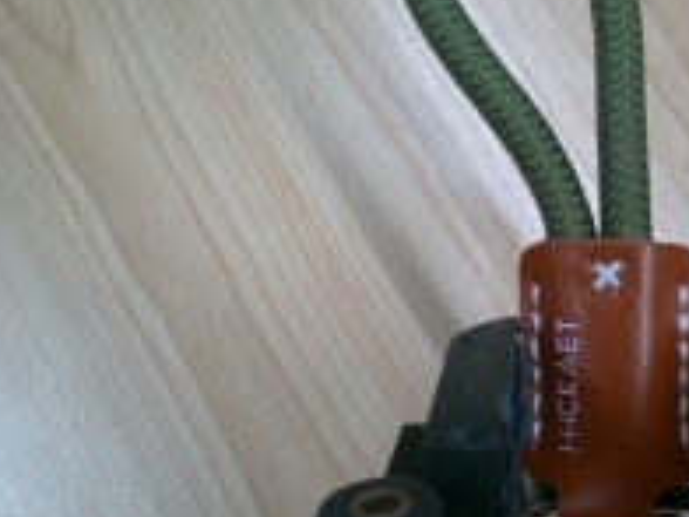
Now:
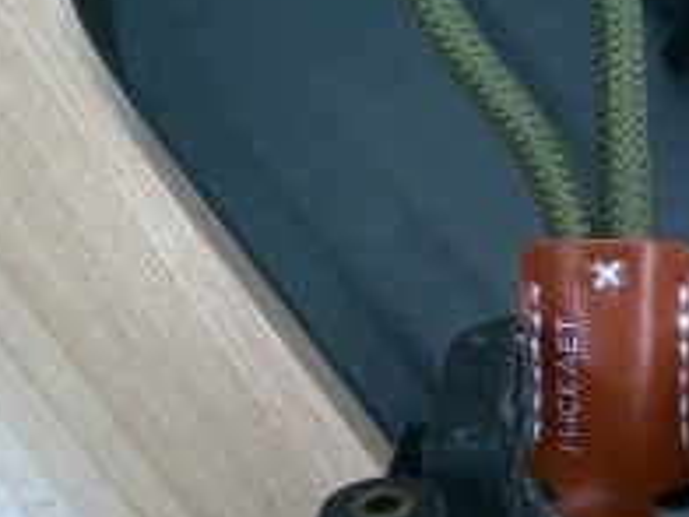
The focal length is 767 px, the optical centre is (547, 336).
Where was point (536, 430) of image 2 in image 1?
moved
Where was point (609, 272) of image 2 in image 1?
moved
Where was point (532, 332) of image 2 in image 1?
on the gripper
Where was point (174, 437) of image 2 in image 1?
out of view
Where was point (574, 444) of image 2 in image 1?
moved
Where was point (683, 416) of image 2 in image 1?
moved
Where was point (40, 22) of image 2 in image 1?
out of view
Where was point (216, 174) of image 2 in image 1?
out of view
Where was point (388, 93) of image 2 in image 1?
out of view
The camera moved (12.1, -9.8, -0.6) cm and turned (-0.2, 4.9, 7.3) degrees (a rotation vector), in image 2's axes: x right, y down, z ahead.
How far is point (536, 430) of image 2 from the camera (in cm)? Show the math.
Same point in image 1: it moved, so can't triangulate
Depth by eye ≈ 9.7 cm
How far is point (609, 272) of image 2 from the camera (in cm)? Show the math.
Same point in image 1: it moved, so can't triangulate
Depth by eye ≈ 9.5 cm
